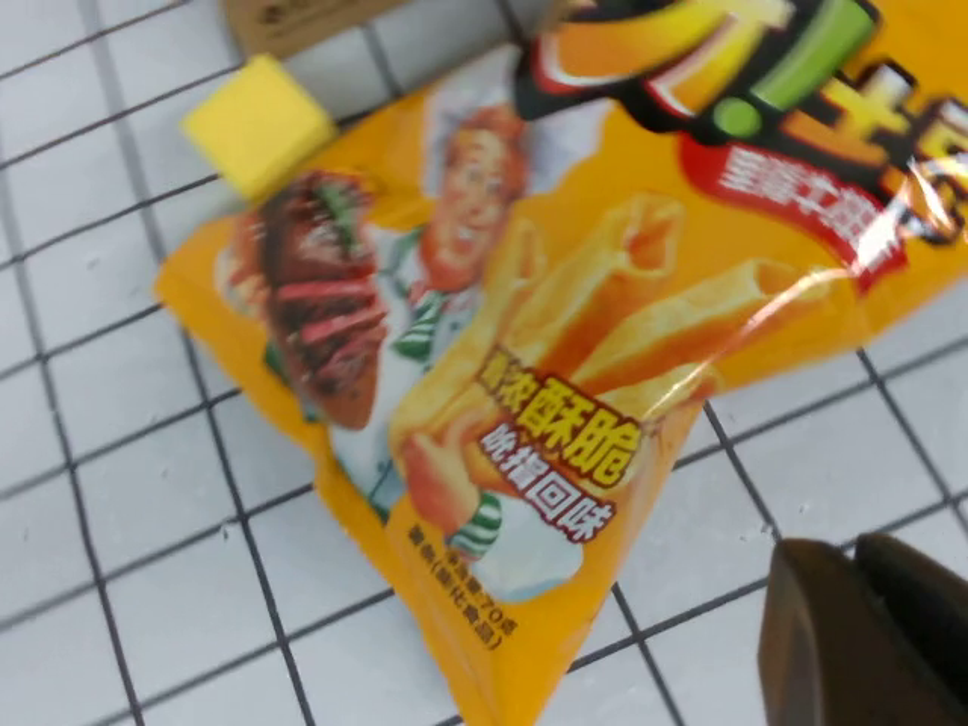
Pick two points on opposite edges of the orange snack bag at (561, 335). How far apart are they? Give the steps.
True size ≈ 20.1 cm
Endpoints: (328, 503), (953, 54)
Apparent size = √((953 − 328)² + (503 − 54)²) = 770 px
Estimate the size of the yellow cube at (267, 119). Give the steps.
True size ≈ 3.8 cm
Endpoints: (215, 167), (301, 89)
Apparent size = √((301 − 215)² + (167 − 89)²) = 116 px
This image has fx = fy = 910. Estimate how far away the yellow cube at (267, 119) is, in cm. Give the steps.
Depth = focal length × true size / apparent size = 910 × 3.8 / 116 = 29.8 cm
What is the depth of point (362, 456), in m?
0.24
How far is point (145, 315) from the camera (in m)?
0.32
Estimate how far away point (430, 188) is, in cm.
25.3
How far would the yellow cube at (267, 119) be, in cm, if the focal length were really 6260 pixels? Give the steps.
Depth = focal length × true size / apparent size = 6260 × 3.8 / 116 = 205.1 cm
